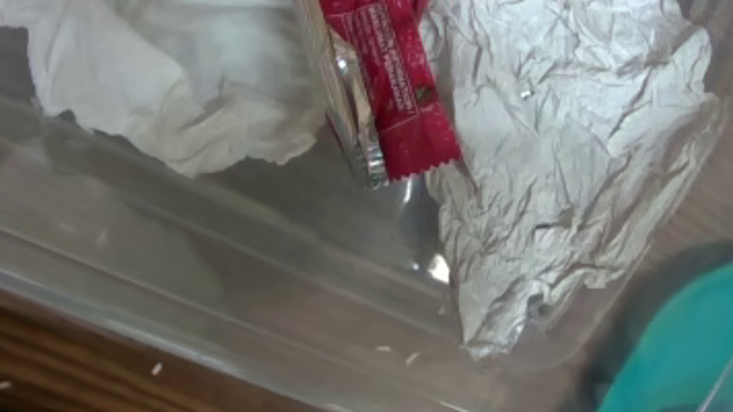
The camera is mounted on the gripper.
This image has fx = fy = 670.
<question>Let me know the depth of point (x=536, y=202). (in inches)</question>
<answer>Approx. 8.6 inches</answer>
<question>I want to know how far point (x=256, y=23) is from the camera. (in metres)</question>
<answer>Approx. 0.202 metres</answer>
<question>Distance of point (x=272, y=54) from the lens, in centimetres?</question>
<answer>Approx. 20.6 centimetres</answer>
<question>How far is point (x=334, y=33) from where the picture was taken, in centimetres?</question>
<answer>Approx. 17.6 centimetres</answer>
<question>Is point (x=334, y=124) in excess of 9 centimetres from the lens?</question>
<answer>Yes</answer>
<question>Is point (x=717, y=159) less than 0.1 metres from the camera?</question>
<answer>No</answer>
